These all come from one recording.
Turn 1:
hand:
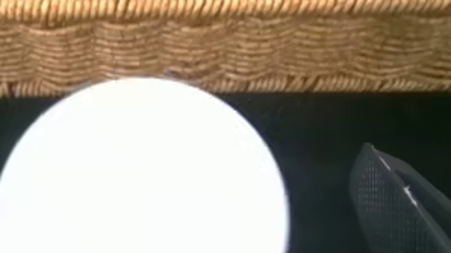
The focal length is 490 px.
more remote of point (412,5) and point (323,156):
point (323,156)
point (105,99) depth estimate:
8.1 cm
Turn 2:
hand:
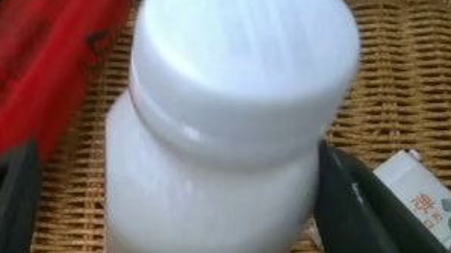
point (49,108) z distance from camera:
20.7 cm
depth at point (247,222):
10.0 cm
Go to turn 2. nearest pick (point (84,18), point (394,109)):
point (84,18)
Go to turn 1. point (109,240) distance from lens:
7.2 cm
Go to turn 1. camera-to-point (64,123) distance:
7.9 cm
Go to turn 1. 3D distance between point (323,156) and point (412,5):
7.0 cm
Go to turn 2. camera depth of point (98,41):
23.1 cm
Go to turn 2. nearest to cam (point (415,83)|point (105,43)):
point (105,43)
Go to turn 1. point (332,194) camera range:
21.6 cm
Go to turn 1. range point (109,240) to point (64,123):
2.1 cm
